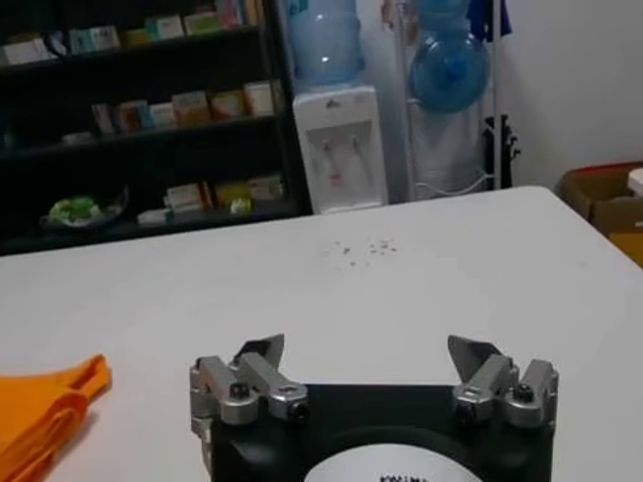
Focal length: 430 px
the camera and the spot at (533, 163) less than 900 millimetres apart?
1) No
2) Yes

1

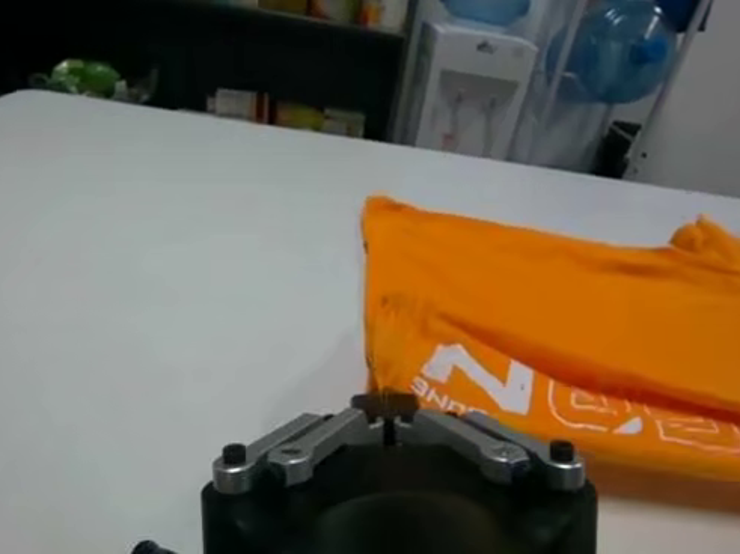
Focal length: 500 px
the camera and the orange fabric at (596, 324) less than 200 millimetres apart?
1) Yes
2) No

2

